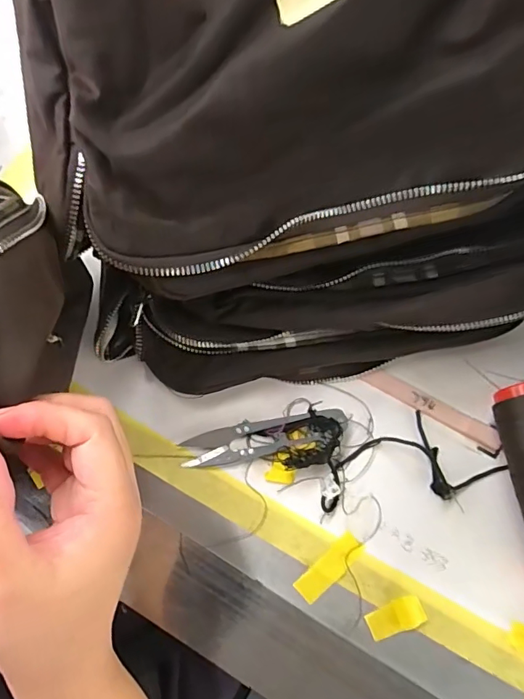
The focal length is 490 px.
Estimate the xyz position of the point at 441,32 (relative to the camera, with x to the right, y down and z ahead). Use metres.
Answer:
(0.075, -0.133, 0.245)

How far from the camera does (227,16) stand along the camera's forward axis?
0.770ft

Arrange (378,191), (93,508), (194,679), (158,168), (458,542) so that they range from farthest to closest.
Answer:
(194,679), (458,542), (378,191), (158,168), (93,508)

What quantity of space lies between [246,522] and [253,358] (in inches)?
3.94

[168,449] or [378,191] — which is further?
[168,449]

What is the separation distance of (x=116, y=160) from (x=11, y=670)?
0.21 m

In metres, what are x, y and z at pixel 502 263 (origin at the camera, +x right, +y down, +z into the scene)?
(0.128, -0.043, 0.295)

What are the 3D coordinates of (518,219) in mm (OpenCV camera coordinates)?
(136, -66, 299)

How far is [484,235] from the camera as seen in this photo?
0.30 m

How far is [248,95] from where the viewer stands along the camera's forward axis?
0.768ft

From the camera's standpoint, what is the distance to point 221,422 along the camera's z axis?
0.31 m

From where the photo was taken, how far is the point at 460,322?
0.961ft

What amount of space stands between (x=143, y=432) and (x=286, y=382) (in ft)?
0.32

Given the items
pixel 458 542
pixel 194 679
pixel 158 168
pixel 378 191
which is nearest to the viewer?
pixel 158 168

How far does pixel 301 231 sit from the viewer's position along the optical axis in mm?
261

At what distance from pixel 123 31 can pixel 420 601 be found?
320 mm

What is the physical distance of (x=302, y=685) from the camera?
259 millimetres

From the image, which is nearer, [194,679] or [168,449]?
[168,449]

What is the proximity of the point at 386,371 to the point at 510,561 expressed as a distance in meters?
0.13

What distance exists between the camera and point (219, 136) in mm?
237

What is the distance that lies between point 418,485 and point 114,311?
8.58 inches

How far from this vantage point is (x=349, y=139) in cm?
26.1
